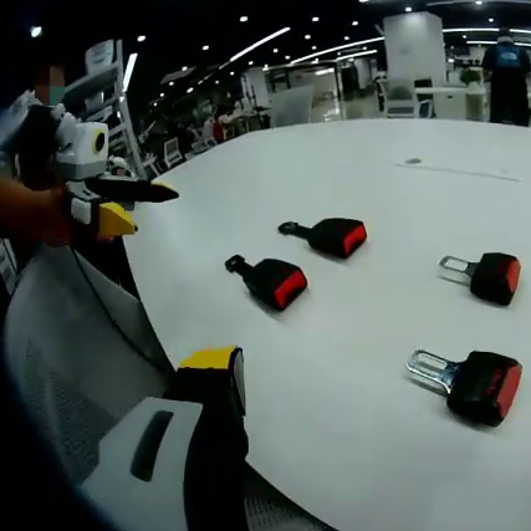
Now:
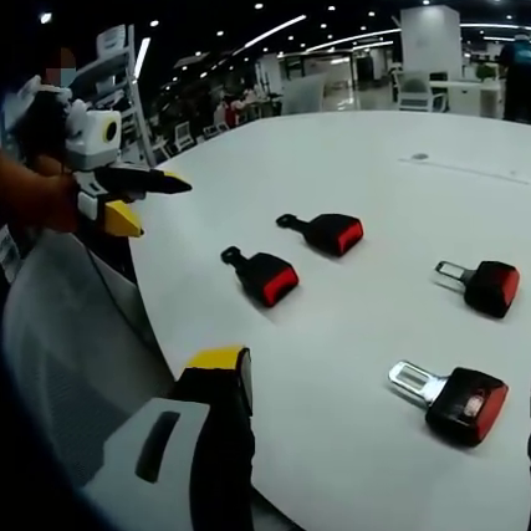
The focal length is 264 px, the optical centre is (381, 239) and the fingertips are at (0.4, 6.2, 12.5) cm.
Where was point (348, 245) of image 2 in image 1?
[353, 247]
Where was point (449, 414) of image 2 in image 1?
[470, 396]
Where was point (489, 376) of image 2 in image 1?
[503, 356]
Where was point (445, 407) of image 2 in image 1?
[465, 390]
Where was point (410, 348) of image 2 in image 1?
[423, 337]
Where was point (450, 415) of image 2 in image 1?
[471, 397]
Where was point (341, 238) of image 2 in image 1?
[346, 240]
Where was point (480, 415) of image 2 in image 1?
[500, 394]
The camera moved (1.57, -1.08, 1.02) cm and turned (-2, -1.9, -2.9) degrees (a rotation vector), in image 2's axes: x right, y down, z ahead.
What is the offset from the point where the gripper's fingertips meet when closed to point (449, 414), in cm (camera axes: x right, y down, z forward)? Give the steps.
In image 1: (470, 396)
Lens distortion: too large to triangulate
Depth by eye ~ 14.3 cm
Right of the camera ~ 4.6 cm
Down from the camera ~ 11.7 cm
Offset = (right, down, depth) - fingertips = (4.6, 11.7, 14.3) - (0.4, 6.2, 12.5) = (4.2, 5.5, 1.8) cm
Between the fingers? no
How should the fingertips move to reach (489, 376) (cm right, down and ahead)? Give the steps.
In image 1: (503, 356)
Lens distortion: too large to triangulate
Depth by eye ~ 16.0 cm
Right of the camera ~ 7.8 cm
Down from the camera ~ 9.9 cm
Offset = (right, down, depth) - fingertips = (7.8, 9.9, 16.0) - (0.4, 6.2, 12.5) = (7.4, 3.7, 3.5) cm
Between the fingers? no
